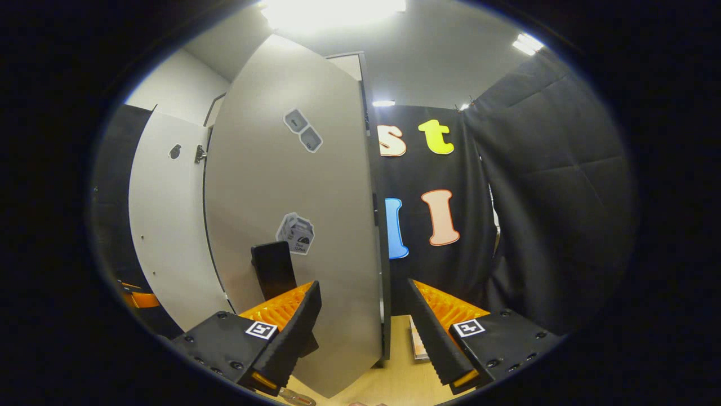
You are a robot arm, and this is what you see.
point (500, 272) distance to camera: 0.686 meters
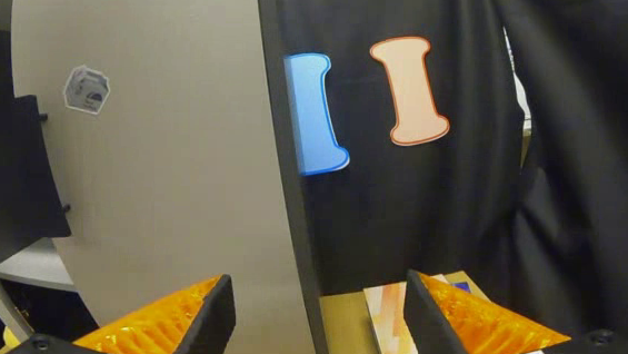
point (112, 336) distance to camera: 0.092 meters
